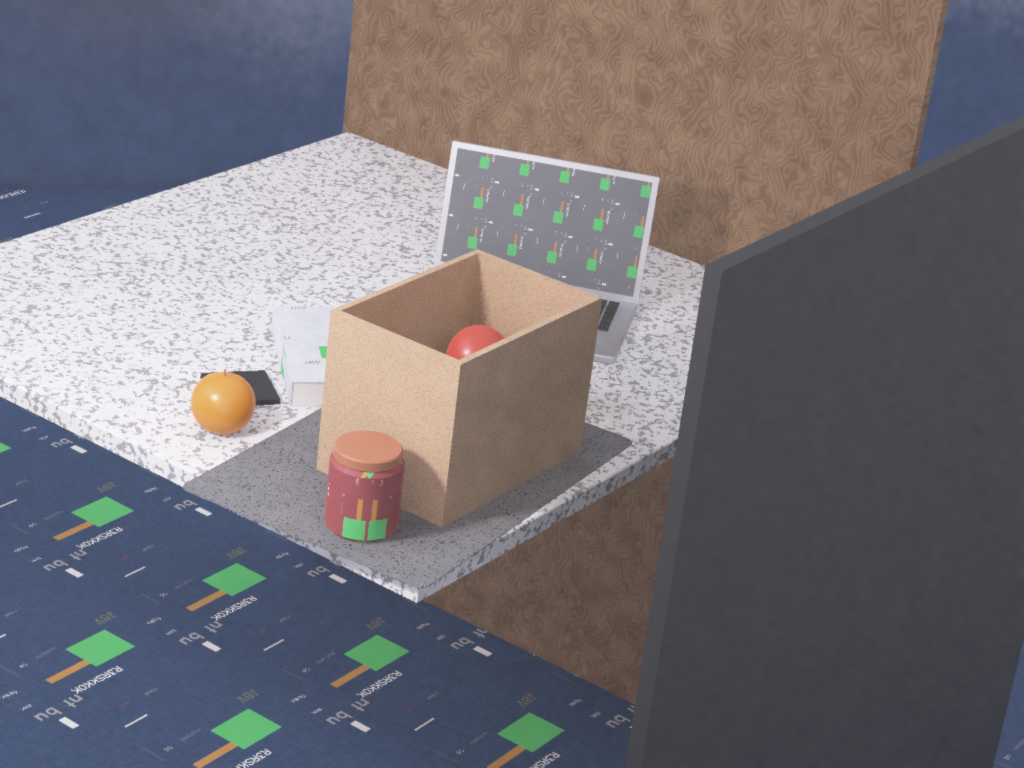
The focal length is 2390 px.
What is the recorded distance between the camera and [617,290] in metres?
3.57

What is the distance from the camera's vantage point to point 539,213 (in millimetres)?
3570

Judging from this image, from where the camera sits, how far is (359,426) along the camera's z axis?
294.5cm

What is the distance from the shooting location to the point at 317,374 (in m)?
3.17

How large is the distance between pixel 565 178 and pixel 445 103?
50.1 cm

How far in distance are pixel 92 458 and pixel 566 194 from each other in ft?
4.97

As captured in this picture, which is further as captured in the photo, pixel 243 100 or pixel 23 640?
pixel 243 100

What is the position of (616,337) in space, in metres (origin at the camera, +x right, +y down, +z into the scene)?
(0.151, -0.067, 3.452)

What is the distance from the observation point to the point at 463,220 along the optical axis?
359.2 centimetres

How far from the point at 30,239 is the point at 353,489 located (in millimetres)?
972

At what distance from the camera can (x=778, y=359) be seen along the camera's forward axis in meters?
2.57

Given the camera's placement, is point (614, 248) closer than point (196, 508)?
Yes

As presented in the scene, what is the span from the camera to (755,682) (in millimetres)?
2834

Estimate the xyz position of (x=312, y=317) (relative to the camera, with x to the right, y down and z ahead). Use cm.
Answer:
(-27.8, -9.3, 333.7)

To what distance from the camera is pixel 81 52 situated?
5.79 metres

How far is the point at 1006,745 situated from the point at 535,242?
1.30 metres

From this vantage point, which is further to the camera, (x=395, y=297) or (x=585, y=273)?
(x=585, y=273)

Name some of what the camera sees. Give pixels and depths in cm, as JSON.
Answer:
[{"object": "jar", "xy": [364, 486], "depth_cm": 281.8}]
